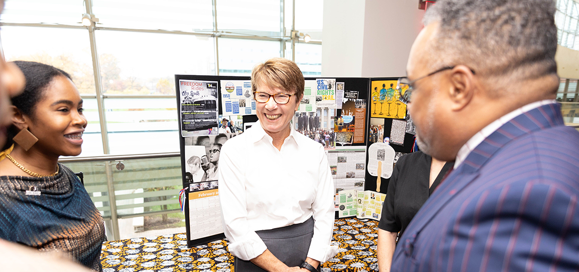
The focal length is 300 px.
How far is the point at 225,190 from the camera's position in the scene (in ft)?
5.20

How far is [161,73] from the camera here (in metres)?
7.50

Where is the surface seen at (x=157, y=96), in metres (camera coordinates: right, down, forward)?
(-3.31, -0.99, 7.51)

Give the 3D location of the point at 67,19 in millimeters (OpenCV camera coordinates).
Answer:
(-4787, -2514, 6461)

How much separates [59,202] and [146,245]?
1468 millimetres

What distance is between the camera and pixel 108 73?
22.9 ft

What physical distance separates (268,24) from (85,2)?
4209 mm

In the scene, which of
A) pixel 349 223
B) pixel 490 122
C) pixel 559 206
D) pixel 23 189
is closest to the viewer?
pixel 559 206

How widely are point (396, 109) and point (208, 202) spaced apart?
71.0 inches

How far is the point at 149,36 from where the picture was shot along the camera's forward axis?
278 inches

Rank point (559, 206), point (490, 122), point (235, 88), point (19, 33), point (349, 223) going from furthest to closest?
point (19, 33) > point (349, 223) > point (235, 88) > point (490, 122) > point (559, 206)

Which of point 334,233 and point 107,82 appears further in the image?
point 107,82

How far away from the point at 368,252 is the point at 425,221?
1947 millimetres

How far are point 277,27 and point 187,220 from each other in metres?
6.95

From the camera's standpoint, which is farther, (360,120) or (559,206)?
(360,120)

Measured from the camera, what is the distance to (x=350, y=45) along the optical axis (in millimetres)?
3619

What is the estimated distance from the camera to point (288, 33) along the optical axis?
8289mm

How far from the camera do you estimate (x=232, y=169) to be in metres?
1.59

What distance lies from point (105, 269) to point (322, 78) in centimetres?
227

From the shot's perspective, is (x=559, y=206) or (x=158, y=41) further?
(x=158, y=41)

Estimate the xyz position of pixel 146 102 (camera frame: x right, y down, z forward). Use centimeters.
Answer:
(-359, -84, 751)

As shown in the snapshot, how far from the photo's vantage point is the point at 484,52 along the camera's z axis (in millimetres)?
610

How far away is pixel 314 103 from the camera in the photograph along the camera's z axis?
8.92 ft
